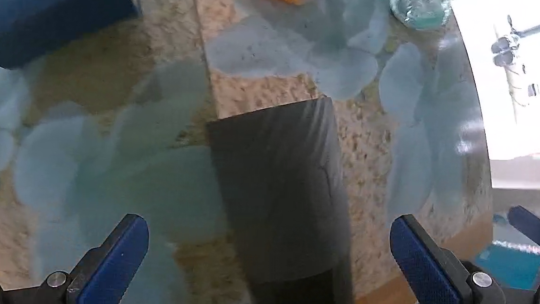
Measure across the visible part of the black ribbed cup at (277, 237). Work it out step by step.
True size: about 6.9 cm
Edge pixels: (233, 246), (349, 224)
Size in the image = sqrt((349 - 233)^2 + (246 - 224)^2) = 118 px
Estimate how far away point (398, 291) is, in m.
0.251
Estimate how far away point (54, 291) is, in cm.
5.5
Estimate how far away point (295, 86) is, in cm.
22.9
